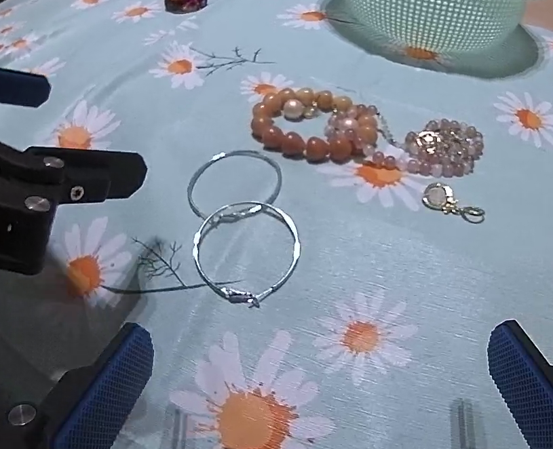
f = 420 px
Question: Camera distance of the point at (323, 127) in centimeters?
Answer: 23.4 cm

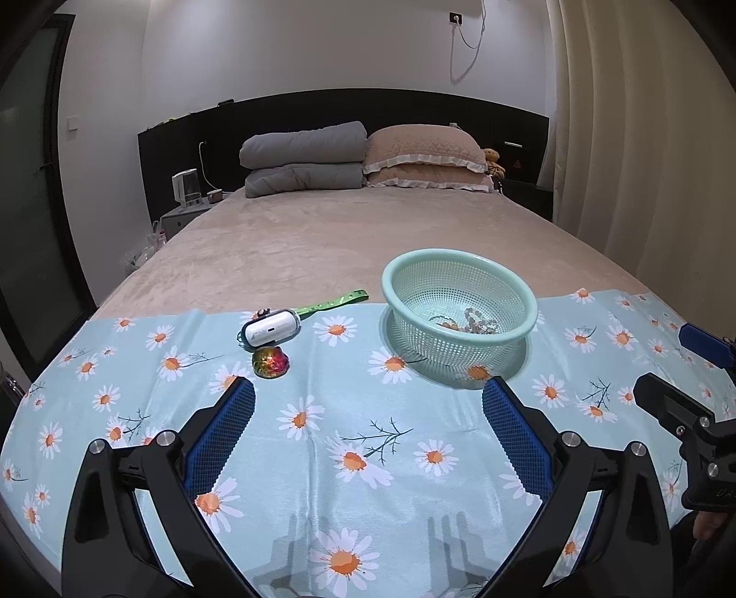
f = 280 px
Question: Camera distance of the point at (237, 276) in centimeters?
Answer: 54.2 cm

